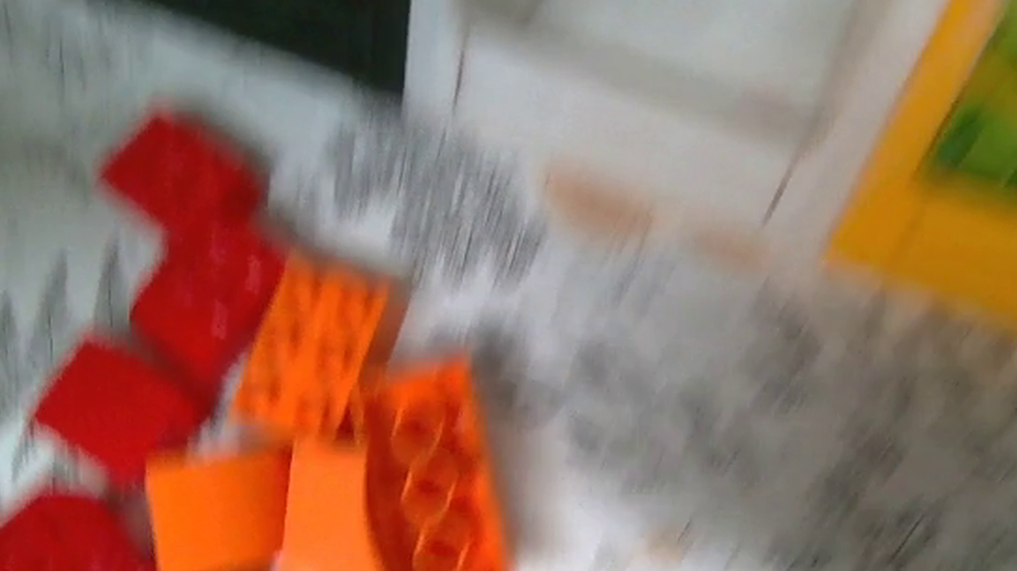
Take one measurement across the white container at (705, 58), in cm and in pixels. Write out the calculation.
Actual size ≈ 12.5 cm
Opposite edges: (409, 78), (905, 78)
Size in pixels = 905 - 409 = 496 px
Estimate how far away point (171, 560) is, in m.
0.180
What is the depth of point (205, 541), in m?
0.183
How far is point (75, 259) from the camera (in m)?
0.233
